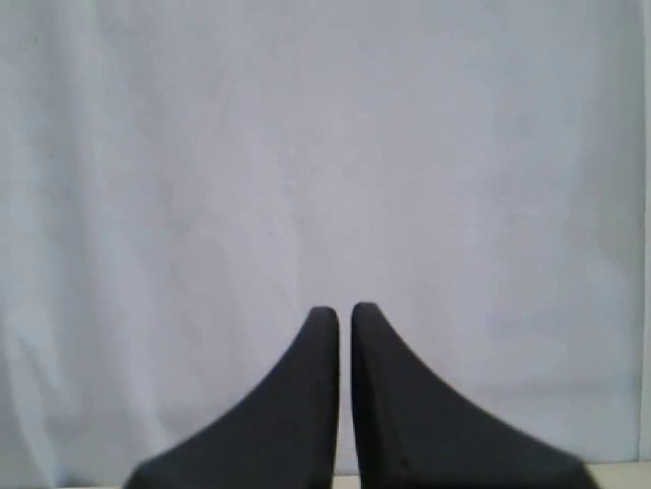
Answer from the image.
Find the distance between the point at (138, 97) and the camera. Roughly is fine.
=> 0.70 m.
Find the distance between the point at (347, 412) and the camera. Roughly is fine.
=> 0.74 m.
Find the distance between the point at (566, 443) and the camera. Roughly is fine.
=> 0.71 m.
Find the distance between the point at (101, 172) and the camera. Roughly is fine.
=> 0.72 m.
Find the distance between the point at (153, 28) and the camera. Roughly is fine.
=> 0.68 m.
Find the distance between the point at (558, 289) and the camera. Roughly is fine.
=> 0.68 m.
